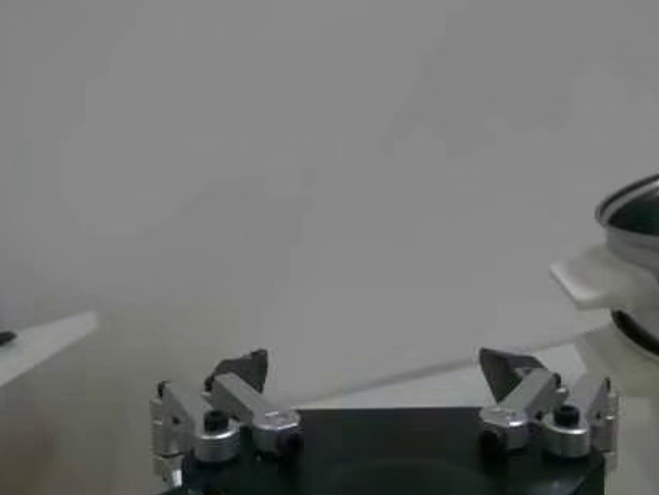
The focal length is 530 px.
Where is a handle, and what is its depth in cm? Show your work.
Position in the image: (605, 282)
Opposite edges: (551, 275), (654, 279)
Size in pixels = sqrt((654 - 551)^2 + (279 - 275)^2) = 103 px
Physical size ≈ 6.2 cm
Distance from the camera = focal length * physical size / size in pixels = 530 * 6.2 / 103 = 31.9 cm
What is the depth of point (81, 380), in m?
0.748
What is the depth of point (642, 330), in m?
0.312
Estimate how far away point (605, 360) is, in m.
0.330
